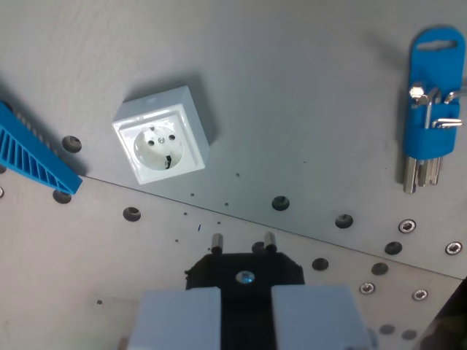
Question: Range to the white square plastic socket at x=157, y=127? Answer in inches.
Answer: 14.4 inches

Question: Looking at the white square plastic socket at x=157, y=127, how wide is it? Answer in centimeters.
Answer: 7.0 centimeters

